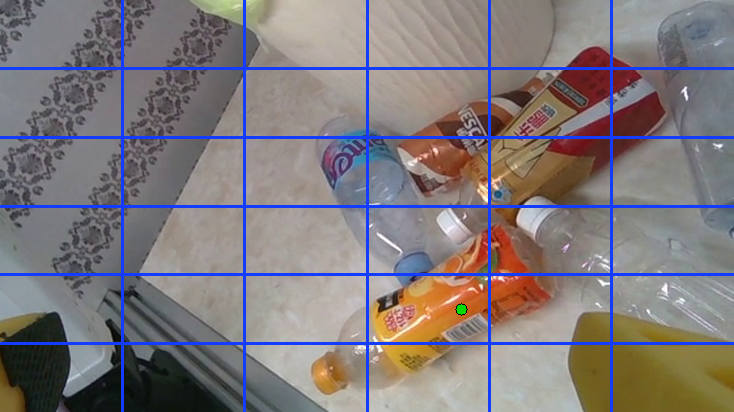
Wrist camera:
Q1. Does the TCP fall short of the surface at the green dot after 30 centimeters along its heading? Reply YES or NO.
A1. NO

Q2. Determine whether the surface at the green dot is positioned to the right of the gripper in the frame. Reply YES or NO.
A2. YES

